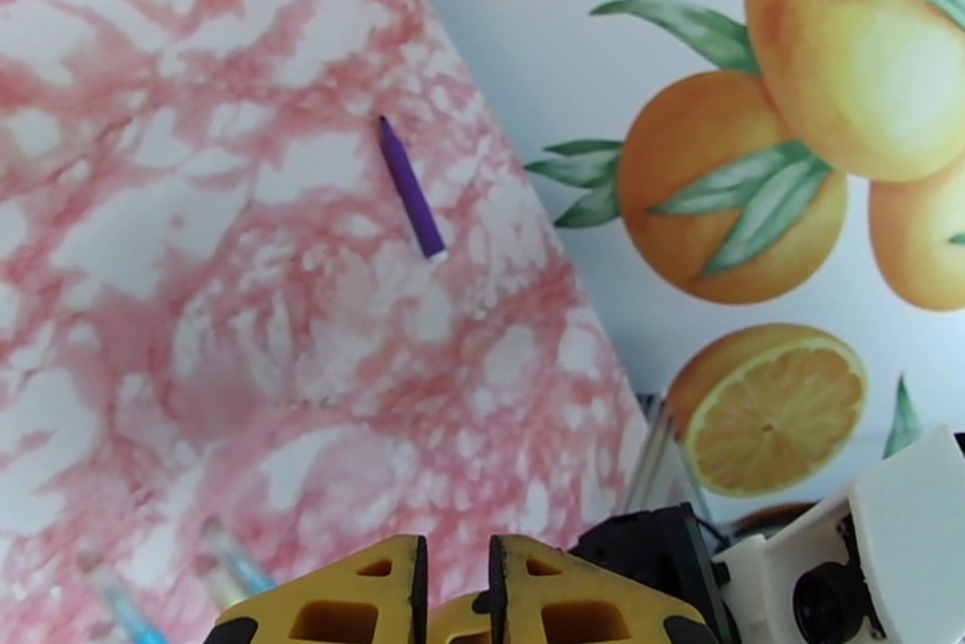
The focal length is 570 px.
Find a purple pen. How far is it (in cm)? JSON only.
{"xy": [410, 189], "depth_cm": 42.4}
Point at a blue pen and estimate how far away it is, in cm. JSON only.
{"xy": [111, 593], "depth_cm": 19.0}
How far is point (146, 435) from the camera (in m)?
0.235
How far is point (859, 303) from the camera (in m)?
0.522
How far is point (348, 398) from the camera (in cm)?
33.8
